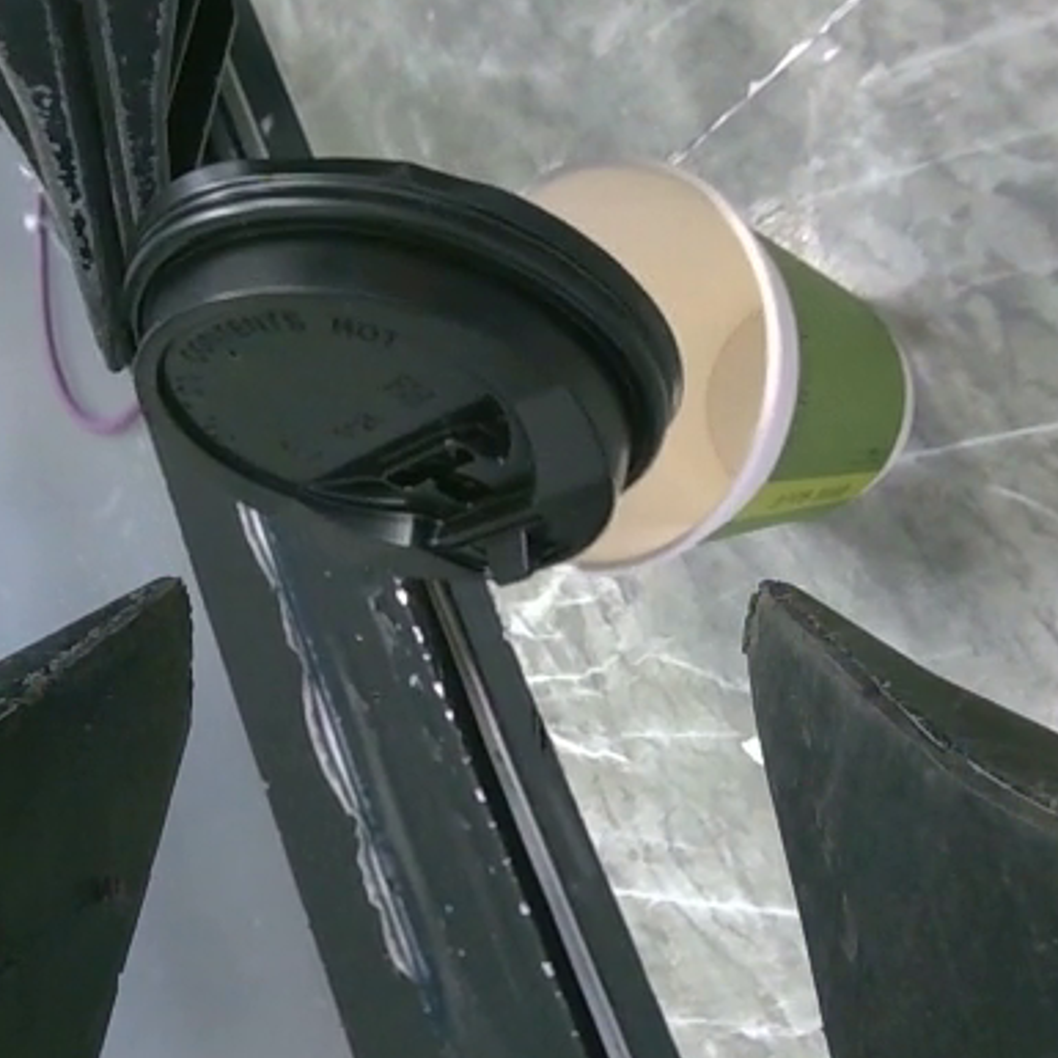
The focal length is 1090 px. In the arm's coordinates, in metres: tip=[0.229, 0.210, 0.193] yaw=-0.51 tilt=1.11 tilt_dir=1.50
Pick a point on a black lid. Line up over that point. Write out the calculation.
Black lid: at (399, 355)
Going straight down, the gripper lands at: (941, 576)
Error right in the picture: about -0.008 m
Error up in the picture: about 0.035 m
Picture right, in the arm's axes = (cos(yaw), sin(yaw)) = (cos(-0.51), sin(-0.51)) = (0.873, -0.488)
Picture up, in the arm's axes = (-sin(yaw), cos(yaw)) = (0.488, 0.873)
Move = error right * picture right + error up * picture up = -0.008 * (0.873, -0.488) + 0.035 * (0.488, 0.873) = (0.010, 0.034) m
Target = tip + move = (0.229, 0.210) + (0.010, 0.034) = (0.239, 0.244) m
Distance to move = sqrt(0.010^2 + 0.034^2) = 0.035 m
Already lined up (within 0.02 m)? 0.035 >= 0.02, so no
